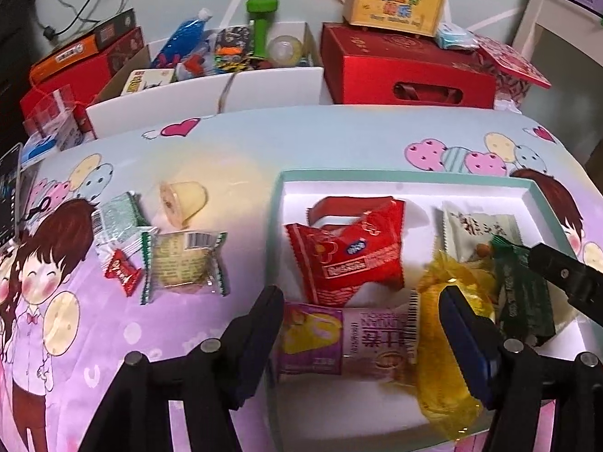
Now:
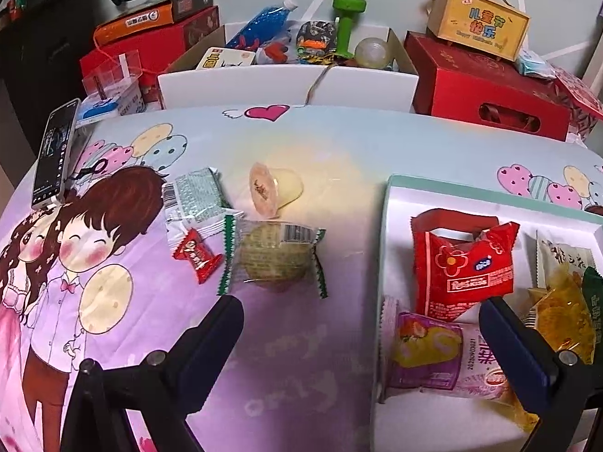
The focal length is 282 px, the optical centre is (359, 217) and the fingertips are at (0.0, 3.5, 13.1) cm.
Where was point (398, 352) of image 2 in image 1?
[283, 340]
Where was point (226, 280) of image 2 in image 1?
[146, 291]
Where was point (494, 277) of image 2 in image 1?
[372, 259]
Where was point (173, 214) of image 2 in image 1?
[100, 239]
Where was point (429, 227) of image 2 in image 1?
[318, 217]
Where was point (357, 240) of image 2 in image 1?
[257, 237]
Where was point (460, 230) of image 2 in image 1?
[348, 215]
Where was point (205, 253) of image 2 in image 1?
[128, 269]
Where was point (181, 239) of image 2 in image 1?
[109, 260]
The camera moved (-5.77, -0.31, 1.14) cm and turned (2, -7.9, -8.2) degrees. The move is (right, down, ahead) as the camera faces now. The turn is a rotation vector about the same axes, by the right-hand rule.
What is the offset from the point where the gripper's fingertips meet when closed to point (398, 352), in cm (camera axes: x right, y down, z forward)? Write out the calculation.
Same point in image 1: (283, 340)
Lens distortion: too large to triangulate
Depth ≈ 14.7 cm
Right of the camera ≈ 2.3 cm
Down from the camera ≈ 7.7 cm
From the fingertips = (right, down, depth) − fingertips = (2.3, 7.7, 14.7) − (0.0, 3.5, 13.1) = (2.3, 4.2, 1.6) cm
Would the fingertips close on that exact spot? no
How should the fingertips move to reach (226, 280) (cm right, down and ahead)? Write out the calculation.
Same point in image 1: (146, 291)
Lens distortion: too large to triangulate
Depth ≈ 18.3 cm
Right of the camera ≈ -9.5 cm
Down from the camera ≈ 4.5 cm
From the fingertips = (right, down, depth) − fingertips = (-9.5, 4.5, 18.3) − (0.0, 3.5, 13.1) = (-9.5, 1.0, 5.2) cm
Would the fingertips close on that exact spot? no
